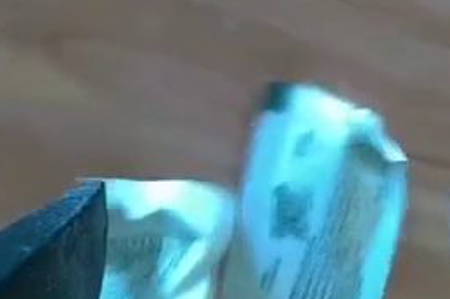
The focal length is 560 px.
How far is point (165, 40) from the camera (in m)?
0.11
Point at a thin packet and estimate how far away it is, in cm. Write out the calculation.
Position in the image: (324, 180)
Edges: (241, 202), (396, 236)
Apparent size = √((396 - 241)² + (236 - 202)²) = 159 px
True size ≈ 3.6 cm
Distance = focal length · true size / apparent size = 560 · 3.6 / 159 = 12.7 cm
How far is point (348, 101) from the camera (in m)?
0.11
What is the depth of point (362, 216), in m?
0.12
